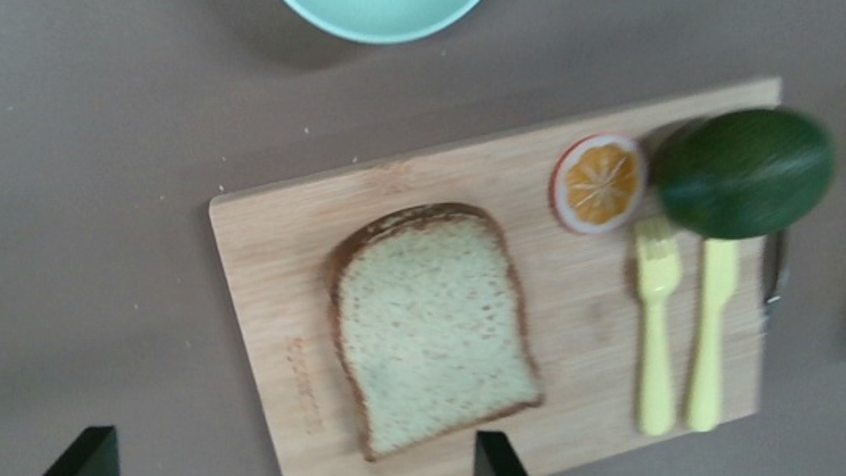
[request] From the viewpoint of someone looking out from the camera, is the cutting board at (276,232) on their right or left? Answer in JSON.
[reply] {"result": "left"}
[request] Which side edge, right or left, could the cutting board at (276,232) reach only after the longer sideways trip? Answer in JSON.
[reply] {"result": "right"}
